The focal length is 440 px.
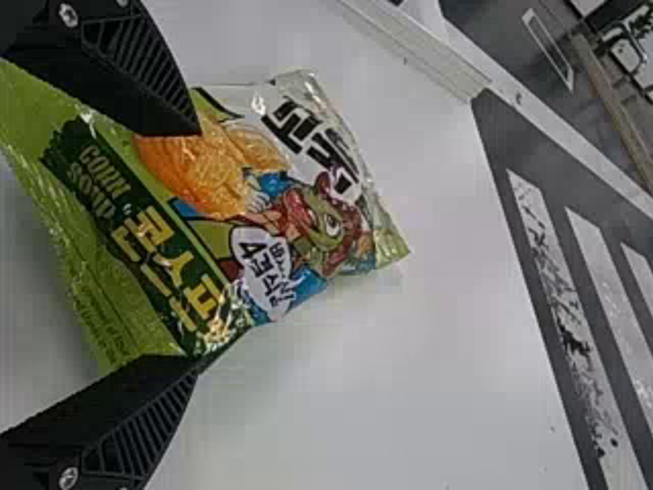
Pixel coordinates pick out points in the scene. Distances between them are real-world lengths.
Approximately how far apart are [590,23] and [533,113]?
7110mm

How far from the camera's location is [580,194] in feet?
11.23

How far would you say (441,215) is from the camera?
450 millimetres

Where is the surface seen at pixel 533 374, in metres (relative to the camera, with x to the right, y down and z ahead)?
(0.202, 0.127, 0.418)

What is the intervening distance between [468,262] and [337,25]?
305mm

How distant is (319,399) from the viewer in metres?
0.27

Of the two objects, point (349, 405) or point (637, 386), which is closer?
point (349, 405)

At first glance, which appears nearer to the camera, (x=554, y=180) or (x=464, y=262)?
(x=464, y=262)

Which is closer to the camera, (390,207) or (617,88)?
(390,207)

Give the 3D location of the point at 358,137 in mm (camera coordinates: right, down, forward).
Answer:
(31, -103, 423)

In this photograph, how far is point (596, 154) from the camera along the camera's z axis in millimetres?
4466

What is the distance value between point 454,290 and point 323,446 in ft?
0.66

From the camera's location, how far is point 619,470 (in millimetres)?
1915

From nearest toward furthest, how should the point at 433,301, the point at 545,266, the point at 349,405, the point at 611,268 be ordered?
the point at 349,405 → the point at 433,301 → the point at 545,266 → the point at 611,268

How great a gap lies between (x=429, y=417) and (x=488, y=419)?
71 mm

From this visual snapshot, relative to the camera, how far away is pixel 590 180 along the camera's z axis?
3.83 metres

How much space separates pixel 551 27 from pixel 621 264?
4.75 metres

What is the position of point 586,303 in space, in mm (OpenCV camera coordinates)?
(1549, 347, 2526)

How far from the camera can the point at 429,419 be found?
12.24 inches

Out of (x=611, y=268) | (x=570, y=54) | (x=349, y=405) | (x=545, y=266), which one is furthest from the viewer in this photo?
(x=570, y=54)

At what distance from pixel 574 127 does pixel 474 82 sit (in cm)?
453.4

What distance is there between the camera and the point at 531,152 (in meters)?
3.14

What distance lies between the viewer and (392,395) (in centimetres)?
30.2
